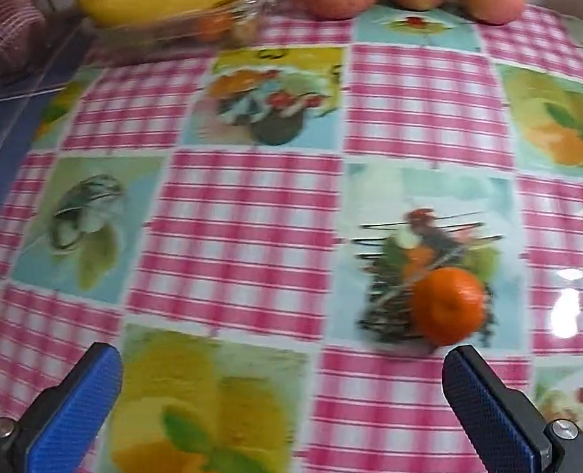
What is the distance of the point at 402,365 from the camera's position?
193mm

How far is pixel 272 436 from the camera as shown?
18.5cm

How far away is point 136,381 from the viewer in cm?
20.4

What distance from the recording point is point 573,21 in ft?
0.993

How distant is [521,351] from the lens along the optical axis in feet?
0.609

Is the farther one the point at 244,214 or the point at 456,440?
the point at 244,214

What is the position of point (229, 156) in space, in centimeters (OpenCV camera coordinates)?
(-4.3, -5.6, 26.3)

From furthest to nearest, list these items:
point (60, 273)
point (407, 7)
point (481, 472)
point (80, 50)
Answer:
point (80, 50)
point (407, 7)
point (60, 273)
point (481, 472)

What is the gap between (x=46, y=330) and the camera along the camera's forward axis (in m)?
0.223

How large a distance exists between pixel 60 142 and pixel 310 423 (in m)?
0.306

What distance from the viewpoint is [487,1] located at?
0.279 meters

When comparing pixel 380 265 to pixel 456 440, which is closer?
pixel 456 440

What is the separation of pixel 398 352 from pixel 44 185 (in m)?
0.299

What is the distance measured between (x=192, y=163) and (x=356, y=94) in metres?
0.131

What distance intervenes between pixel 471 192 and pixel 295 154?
12.1 centimetres

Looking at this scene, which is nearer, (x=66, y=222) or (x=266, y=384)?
(x=266, y=384)

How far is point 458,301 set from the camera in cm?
17.2

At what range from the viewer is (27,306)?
23.2 cm

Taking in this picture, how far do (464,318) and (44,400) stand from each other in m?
0.173

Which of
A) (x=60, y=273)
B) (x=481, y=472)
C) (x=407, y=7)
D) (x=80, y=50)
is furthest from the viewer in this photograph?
(x=80, y=50)

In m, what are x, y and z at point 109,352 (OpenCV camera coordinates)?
(-0.051, 0.033, 0.097)

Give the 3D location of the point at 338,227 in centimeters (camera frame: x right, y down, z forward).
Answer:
(2.8, -0.6, 23.2)
